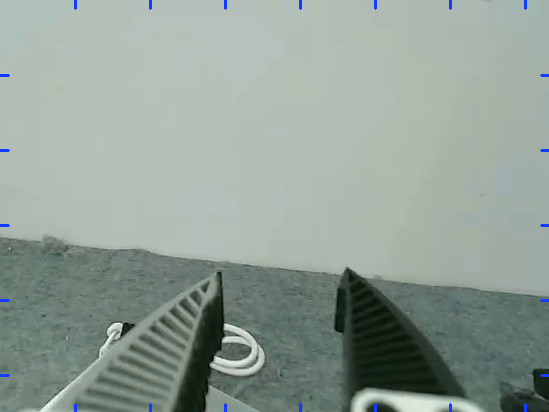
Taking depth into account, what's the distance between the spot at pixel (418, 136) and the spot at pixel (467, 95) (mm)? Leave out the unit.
75

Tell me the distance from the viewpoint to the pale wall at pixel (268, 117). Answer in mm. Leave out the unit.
542

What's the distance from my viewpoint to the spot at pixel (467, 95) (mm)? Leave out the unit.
544

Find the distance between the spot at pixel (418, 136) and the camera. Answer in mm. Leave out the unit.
563

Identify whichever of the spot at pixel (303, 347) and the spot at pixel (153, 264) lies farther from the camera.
spot at pixel (153, 264)

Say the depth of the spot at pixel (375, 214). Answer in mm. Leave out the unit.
608

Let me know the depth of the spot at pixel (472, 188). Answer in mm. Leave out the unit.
599

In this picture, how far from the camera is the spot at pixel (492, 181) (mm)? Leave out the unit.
595

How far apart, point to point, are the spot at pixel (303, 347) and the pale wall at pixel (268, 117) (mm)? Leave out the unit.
281

